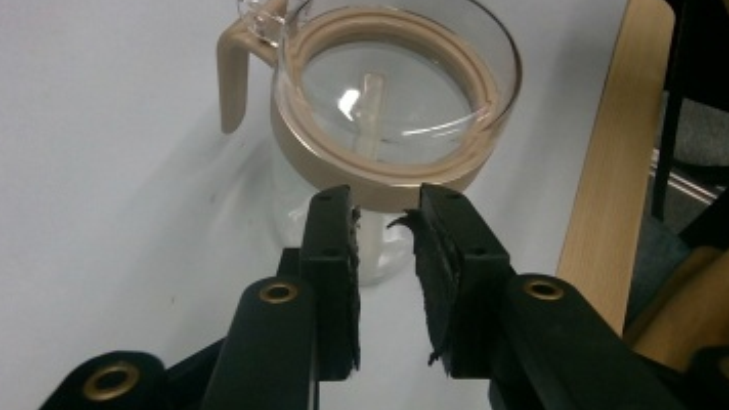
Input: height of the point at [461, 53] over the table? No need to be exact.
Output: About 4 inches
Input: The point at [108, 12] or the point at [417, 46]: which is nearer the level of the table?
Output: The point at [108, 12]
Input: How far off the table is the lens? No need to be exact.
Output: About 8 inches
